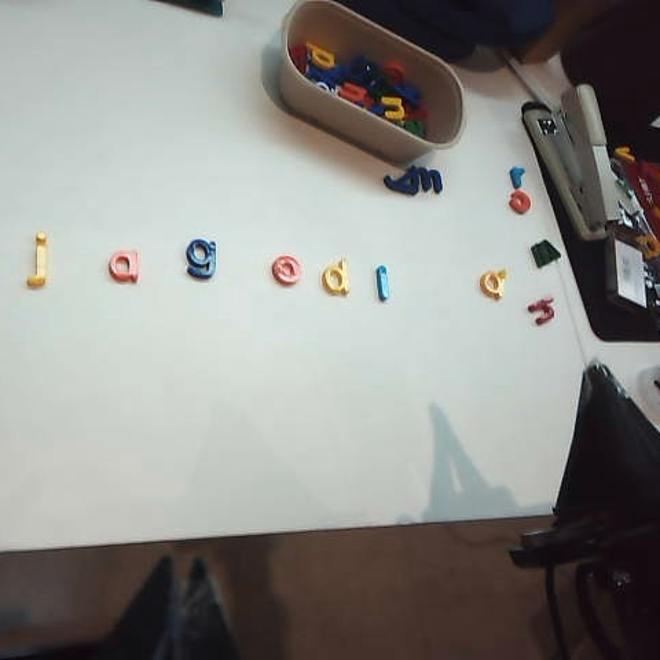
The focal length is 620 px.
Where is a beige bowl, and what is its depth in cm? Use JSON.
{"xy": [326, 24], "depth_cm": 59.7}
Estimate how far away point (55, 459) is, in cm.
40.4
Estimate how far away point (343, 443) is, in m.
0.480
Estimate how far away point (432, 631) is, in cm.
105.0
